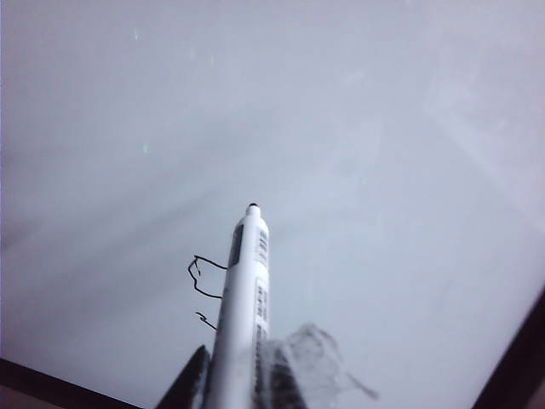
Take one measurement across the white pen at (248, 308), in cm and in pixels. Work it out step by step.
Actual size ≈ 1.4 cm
Edge pixels: (222, 304), (268, 312)
Apparent size = √((268 − 222)² + (312 − 304)²) = 47 px
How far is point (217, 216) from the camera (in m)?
0.41
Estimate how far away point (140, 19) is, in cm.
34.4
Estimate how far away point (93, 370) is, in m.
0.59
